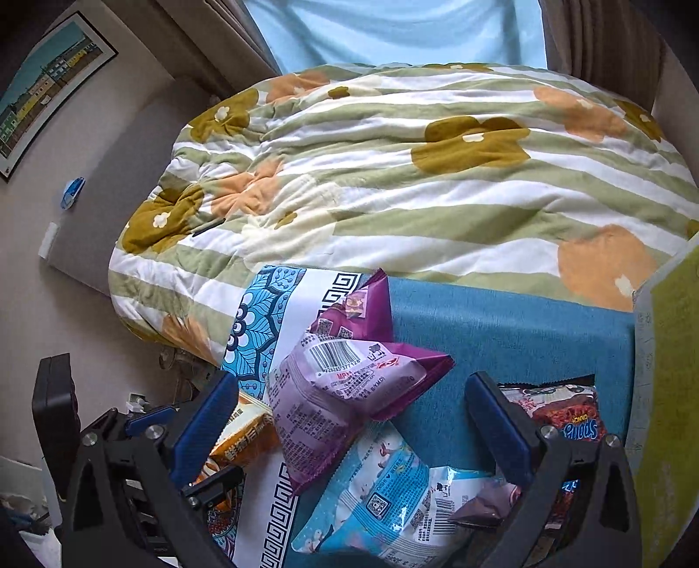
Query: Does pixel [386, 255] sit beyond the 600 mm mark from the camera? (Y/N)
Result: N
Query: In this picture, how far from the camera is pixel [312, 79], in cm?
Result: approx. 77.0 cm
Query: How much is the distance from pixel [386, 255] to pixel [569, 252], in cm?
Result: approx. 31.7 cm
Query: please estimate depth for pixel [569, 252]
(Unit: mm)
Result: approx. 324 mm
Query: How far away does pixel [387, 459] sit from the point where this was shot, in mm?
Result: approx. 128 mm
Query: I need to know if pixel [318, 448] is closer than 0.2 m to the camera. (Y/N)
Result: Y
